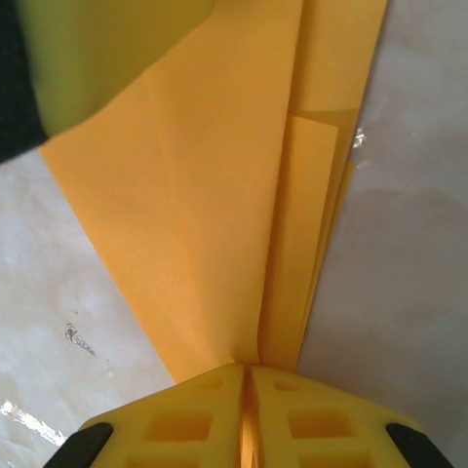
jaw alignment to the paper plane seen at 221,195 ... left: 0 inches, up: 2 inches
